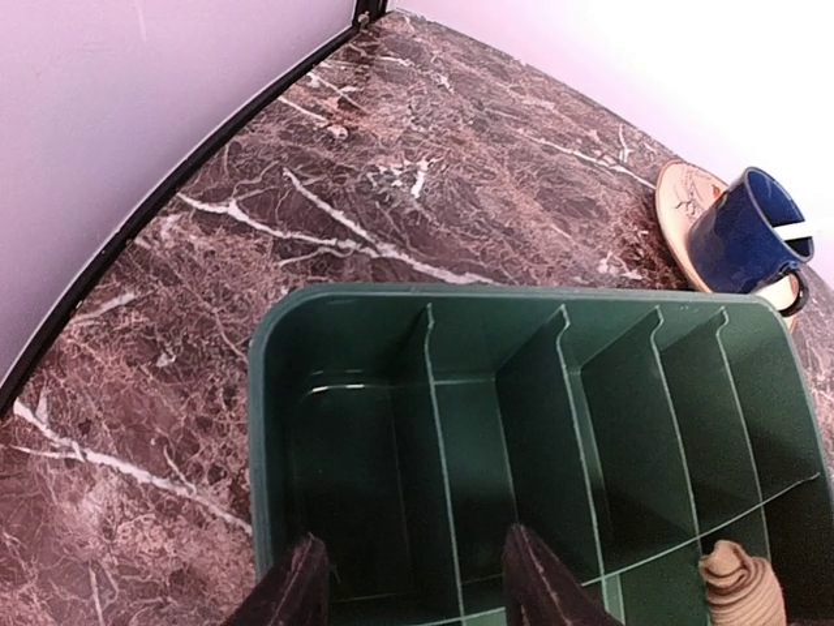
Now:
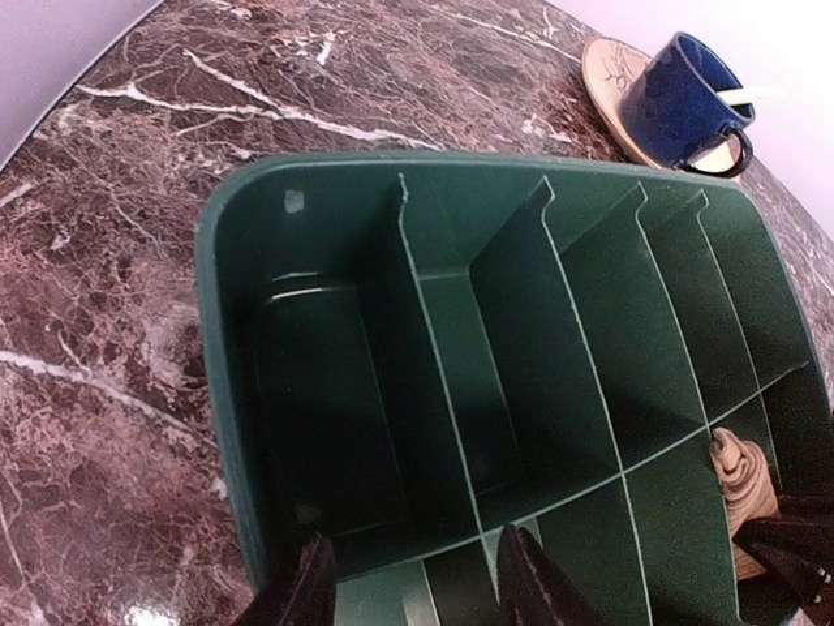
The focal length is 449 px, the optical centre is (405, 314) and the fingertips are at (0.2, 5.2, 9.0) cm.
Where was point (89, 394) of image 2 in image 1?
[193, 509]
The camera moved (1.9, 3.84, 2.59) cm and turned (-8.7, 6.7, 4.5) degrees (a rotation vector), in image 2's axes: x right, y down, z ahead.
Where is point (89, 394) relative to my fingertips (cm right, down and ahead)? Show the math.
Same point in image 1: (193, 509)
Lens distortion: too large to triangulate
Depth by eye ~ 15.4 cm
Right of the camera ~ -13.3 cm
Down from the camera ~ 3.3 cm
From the fingertips = (right, down, depth) - fingertips = (-13.3, 3.3, 15.4) - (0.2, 5.2, 9.0) = (-13.5, -1.9, 6.4) cm
Would closing now pinch that exact spot? no
